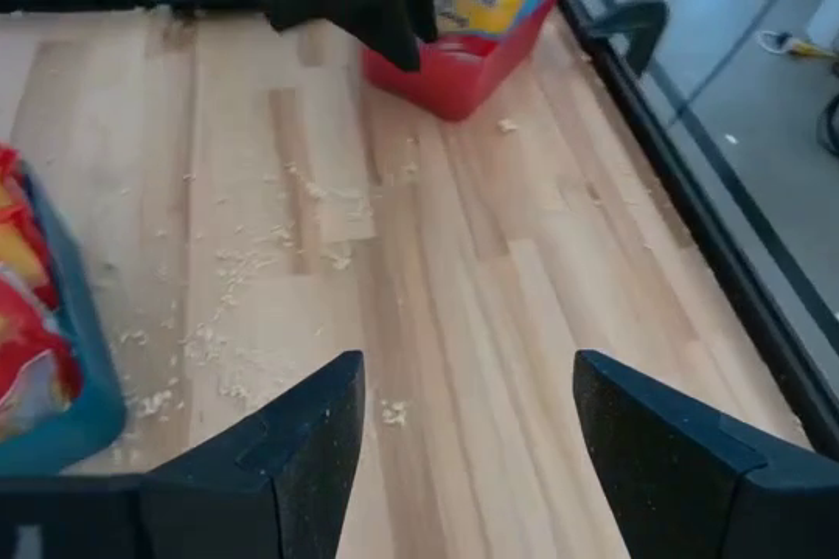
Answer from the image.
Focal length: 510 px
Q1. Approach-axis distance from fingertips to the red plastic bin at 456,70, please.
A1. 0.358 m

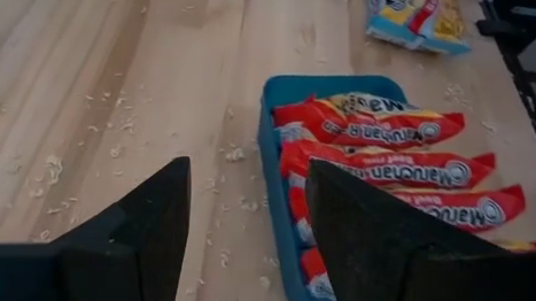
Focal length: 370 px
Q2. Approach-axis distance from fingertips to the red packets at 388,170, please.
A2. 0.115 m

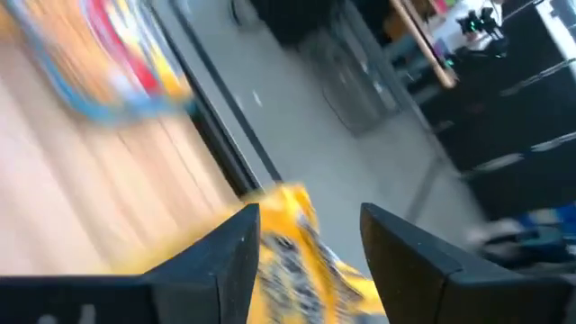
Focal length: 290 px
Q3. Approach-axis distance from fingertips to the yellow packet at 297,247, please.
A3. 0.069 m

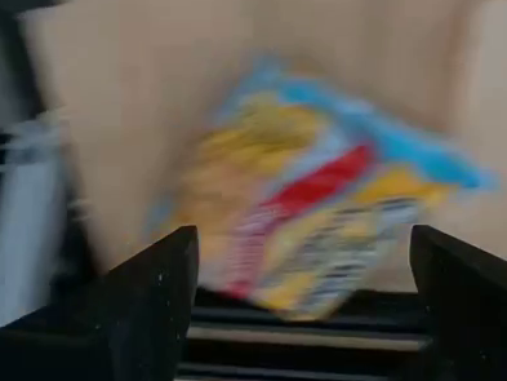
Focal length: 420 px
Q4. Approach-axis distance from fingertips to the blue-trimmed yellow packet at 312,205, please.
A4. 0.063 m

